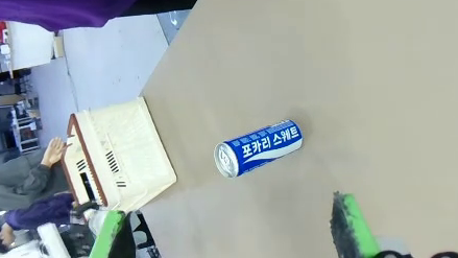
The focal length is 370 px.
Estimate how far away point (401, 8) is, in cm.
40.3
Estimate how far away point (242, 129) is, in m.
0.70
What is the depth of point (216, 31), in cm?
68.9
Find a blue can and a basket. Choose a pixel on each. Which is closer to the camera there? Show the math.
Blue can: pixel (259, 148), depth ≈ 52.1 cm
Basket: pixel (118, 154), depth ≈ 90.4 cm
Compare the depths: 52.1 < 90.4
Answer: blue can
